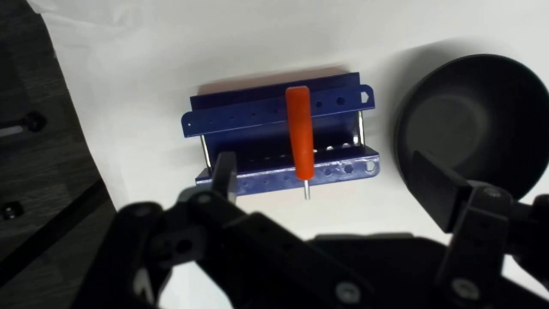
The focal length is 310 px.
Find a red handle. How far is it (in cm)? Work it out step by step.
Location: (301, 134)
Endpoints: (297, 86), (304, 180)
Span in pixels = sqrt((304 - 297)^2 + (180 - 86)^2) = 94 px
Physical span: about 9.0 cm
Distance = focal length * physical span / span in pixels = 310 * 9.0 / 94 = 29.7 cm
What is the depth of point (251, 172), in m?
0.336
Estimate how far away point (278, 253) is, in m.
0.078
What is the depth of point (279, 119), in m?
0.316
